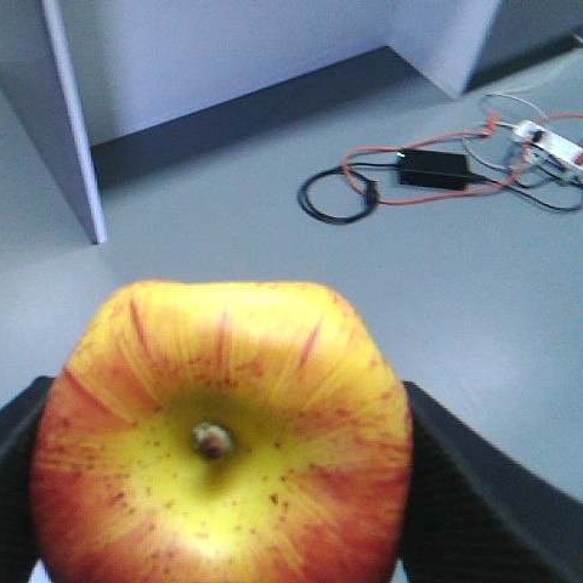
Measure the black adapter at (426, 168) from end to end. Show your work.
Physical size: about 20.3 cm
Opposite edges: (396, 165), (474, 174)
Size in pixels = sqrt((474 - 396)^2 + (174 - 165)^2) = 79 px
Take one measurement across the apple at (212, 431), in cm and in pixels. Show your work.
Physical size: about 5.9 cm
Opposite edges: (39, 431), (411, 431)
Size in pixels = 411 - 39 = 372 px
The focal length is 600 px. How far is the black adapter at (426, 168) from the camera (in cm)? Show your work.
Depth = focal length * physical size / size in pixels = 600 * 20.3 / 79 = 154.2 cm
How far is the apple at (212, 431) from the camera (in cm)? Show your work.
Depth = focal length * physical size / size in pixels = 600 * 5.9 / 372 = 9.5 cm
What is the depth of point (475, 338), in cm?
131.9
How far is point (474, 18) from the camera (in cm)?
165.6
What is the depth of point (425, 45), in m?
1.84
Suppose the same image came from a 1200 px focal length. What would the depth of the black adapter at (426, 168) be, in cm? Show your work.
Depth = focal length * physical size / size in pixels = 1200 * 20.3 / 79 = 308.4 cm
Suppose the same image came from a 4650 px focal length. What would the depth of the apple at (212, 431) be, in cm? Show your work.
Depth = focal length * physical size / size in pixels = 4650 * 5.9 / 372 = 73.8 cm
